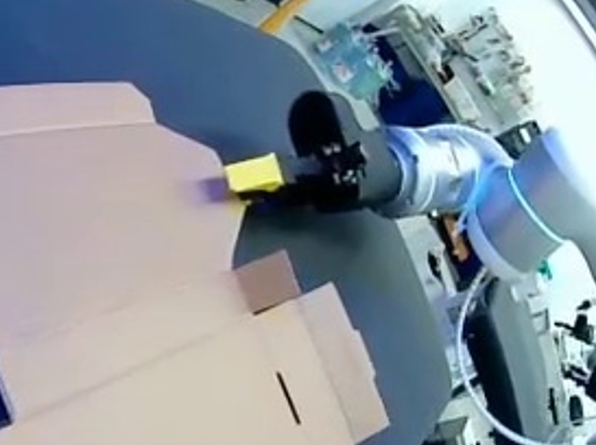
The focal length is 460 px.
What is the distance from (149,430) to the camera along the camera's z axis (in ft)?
0.807

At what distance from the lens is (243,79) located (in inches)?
23.16

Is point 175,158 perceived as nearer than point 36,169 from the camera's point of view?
No

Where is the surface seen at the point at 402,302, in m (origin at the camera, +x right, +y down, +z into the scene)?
(0.158, 0.110, 0.666)

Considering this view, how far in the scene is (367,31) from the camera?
14.598 ft

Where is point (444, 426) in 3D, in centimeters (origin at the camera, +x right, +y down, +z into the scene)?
(80.3, 96.5, 211.5)

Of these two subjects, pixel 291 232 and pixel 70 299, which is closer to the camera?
pixel 70 299

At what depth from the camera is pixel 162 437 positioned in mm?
252

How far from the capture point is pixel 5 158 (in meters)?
0.252

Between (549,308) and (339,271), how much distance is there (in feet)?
13.800

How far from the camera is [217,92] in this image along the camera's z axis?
51.2 cm

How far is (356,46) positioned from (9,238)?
375.7cm

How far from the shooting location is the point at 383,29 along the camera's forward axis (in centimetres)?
439.5

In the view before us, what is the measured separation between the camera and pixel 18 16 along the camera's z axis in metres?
0.329

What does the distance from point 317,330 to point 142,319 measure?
0.598 feet

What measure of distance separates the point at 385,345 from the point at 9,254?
1.478 ft

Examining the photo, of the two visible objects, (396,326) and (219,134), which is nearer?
(219,134)
